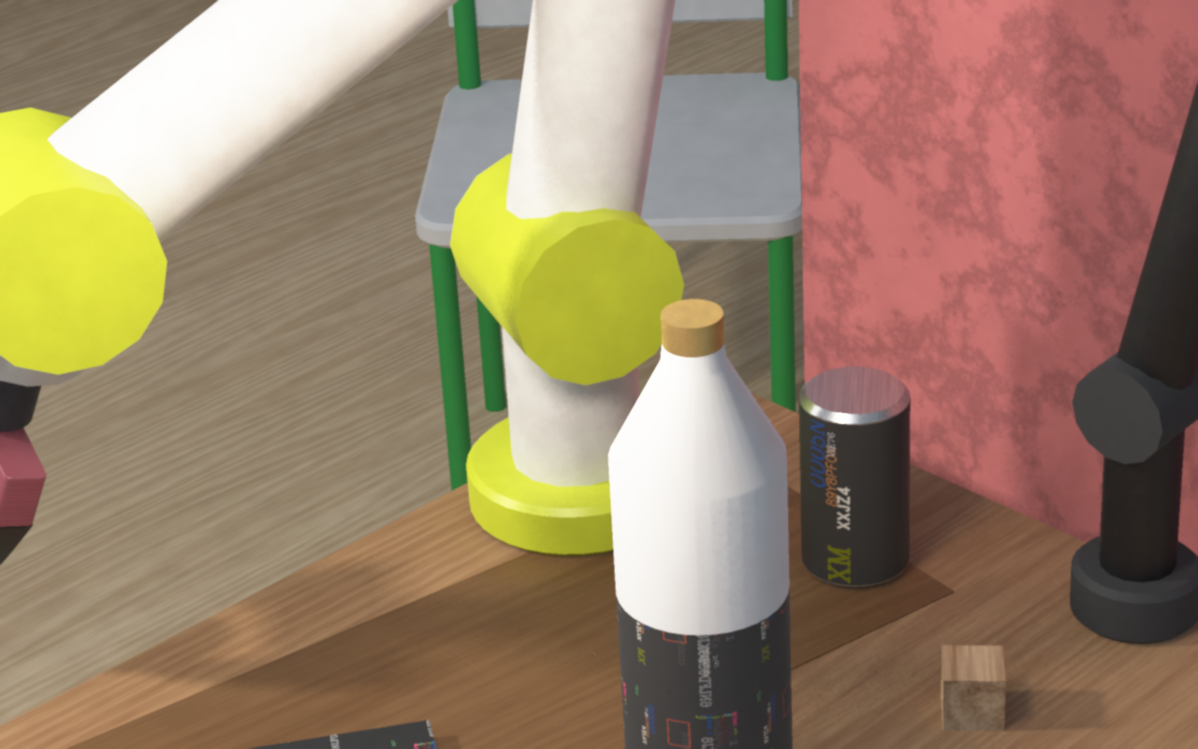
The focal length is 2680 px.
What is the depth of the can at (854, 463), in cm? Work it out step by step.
True size ≈ 13.4 cm
Opposite edges: (854, 366), (854, 588)
Size in pixels = 588 − 366 = 222 px
Distance = focal length × true size / size in pixels = 2680 × 13.4 / 222 = 161.8 cm
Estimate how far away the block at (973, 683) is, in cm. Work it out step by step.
True size ≈ 4.7 cm
Opposite edges: (973, 645), (973, 730)
Size in pixels = 730 − 645 = 85 px
Distance = focal length × true size / size in pixels = 2680 × 4.7 / 85 = 148.2 cm
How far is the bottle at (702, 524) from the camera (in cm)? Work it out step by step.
True size ≈ 8.6 cm
Opposite edges: (613, 526), (788, 523)
Size in pixels = √((788 − 613)² + (526 − 523)²) = 175 px
Distance = focal length × true size / size in pixels = 2680 × 8.6 / 175 = 131.7 cm
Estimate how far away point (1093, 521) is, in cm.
183.4
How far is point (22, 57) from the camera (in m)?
4.73
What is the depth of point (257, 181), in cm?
422.1
